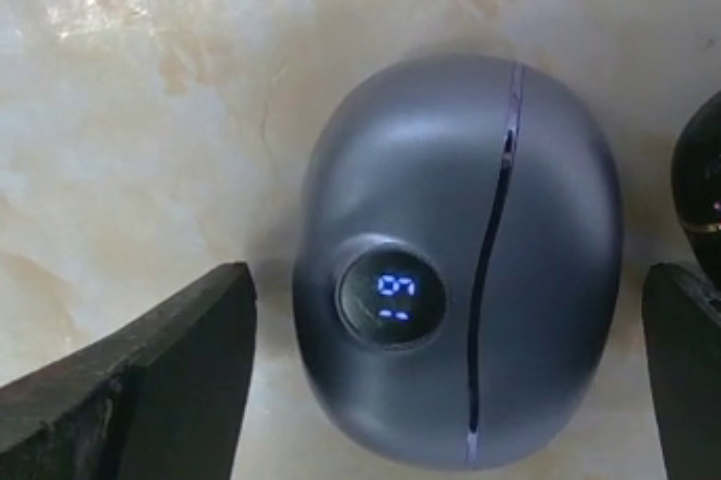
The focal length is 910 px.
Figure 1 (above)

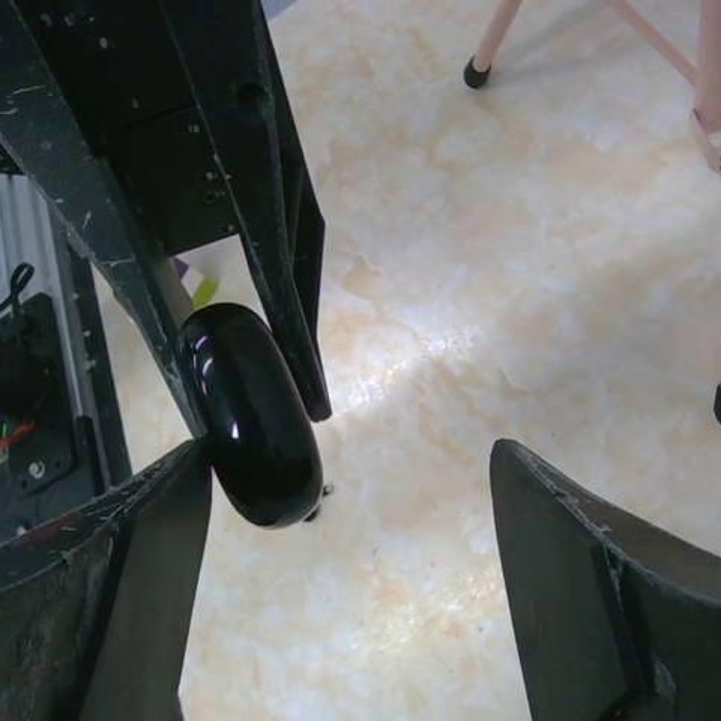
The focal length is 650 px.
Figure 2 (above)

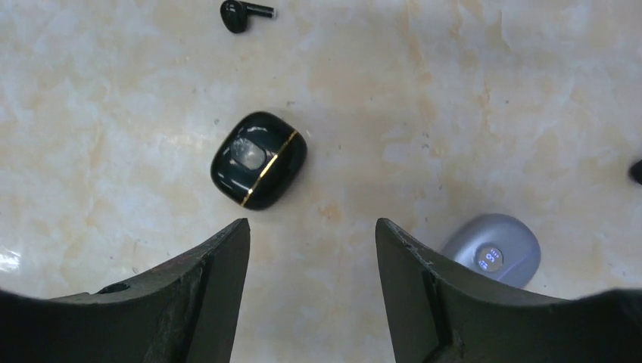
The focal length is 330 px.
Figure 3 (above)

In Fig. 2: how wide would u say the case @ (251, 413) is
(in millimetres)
22 millimetres.
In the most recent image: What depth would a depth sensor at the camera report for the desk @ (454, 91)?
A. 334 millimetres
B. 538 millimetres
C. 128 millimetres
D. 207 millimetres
D
